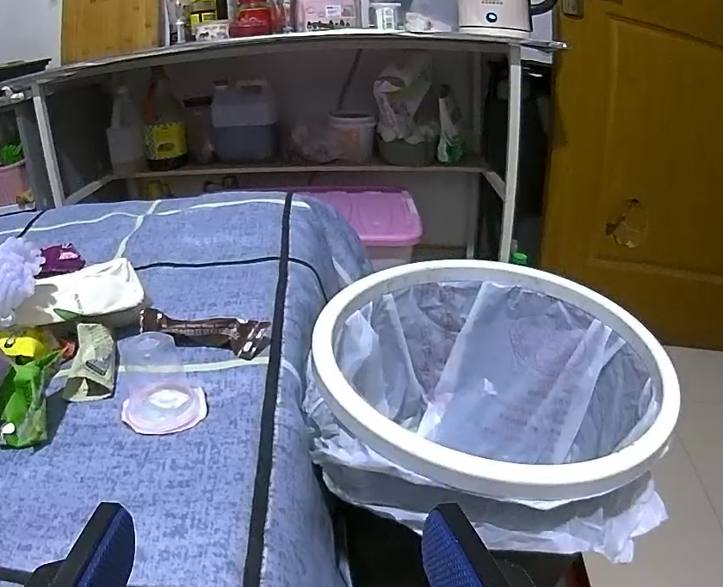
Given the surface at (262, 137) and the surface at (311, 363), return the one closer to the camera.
surface at (311, 363)

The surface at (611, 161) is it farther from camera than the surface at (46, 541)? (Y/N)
Y

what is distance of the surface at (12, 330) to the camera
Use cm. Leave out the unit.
28.5

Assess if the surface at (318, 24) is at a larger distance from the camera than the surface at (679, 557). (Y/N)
Y

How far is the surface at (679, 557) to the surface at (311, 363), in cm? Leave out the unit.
82.8

